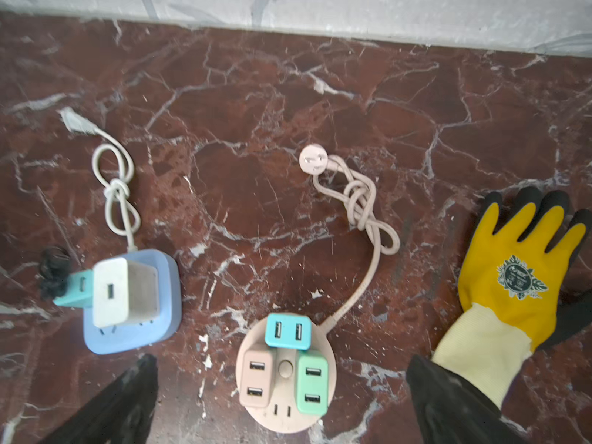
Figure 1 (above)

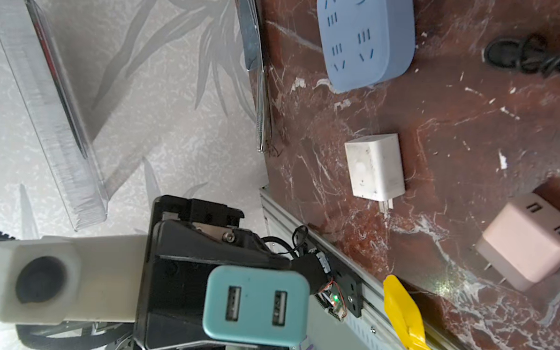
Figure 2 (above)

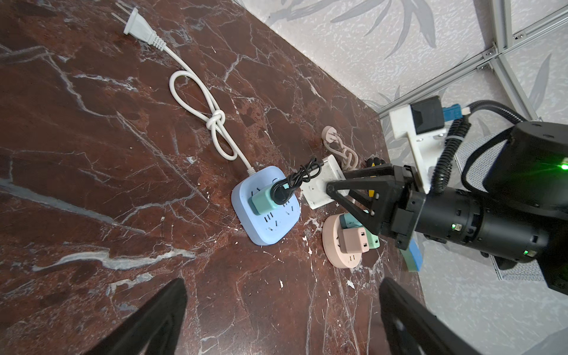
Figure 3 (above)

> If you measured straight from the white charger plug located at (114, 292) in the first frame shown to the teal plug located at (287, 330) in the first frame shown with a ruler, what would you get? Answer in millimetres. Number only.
160
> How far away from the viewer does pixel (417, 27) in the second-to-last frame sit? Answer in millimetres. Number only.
264
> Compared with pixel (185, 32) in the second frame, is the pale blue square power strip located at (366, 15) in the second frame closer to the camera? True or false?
true
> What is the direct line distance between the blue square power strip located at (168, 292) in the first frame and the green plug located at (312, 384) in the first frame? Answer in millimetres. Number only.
177
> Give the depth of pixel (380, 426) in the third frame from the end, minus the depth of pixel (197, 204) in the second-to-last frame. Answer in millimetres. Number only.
49
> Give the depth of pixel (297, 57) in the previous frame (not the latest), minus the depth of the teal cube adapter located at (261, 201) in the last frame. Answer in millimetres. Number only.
205
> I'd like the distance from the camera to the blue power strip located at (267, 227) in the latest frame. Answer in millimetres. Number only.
283
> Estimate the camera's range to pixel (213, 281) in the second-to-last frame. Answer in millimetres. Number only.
120
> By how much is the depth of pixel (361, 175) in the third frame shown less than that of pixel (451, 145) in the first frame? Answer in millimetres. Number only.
87
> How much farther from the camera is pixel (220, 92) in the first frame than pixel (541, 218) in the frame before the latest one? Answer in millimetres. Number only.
202
